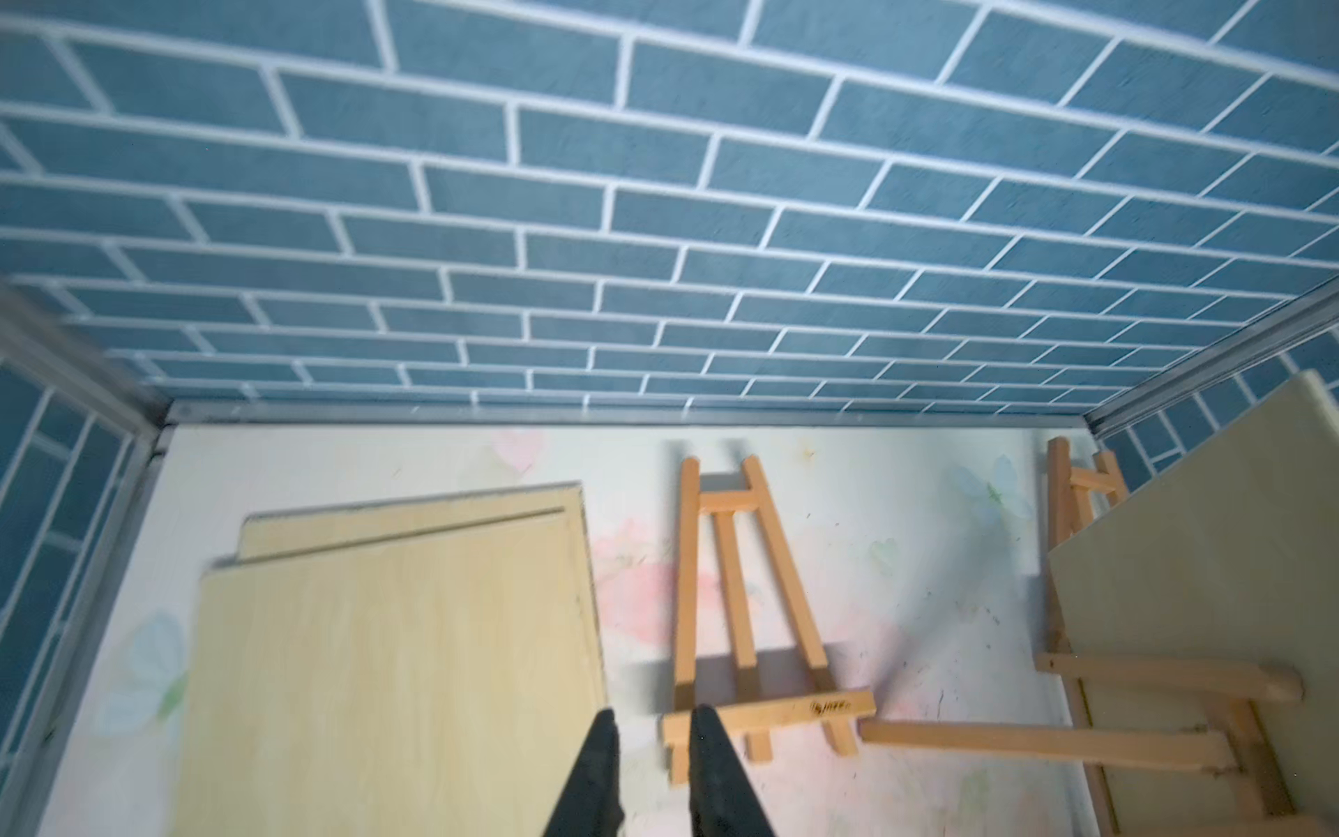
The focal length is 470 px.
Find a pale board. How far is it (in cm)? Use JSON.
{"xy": [397, 684], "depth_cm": 38.1}
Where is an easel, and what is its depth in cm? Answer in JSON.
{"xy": [750, 716], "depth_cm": 39.6}
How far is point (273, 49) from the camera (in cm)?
23.4
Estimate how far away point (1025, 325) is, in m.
0.502
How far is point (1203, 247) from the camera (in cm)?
42.6
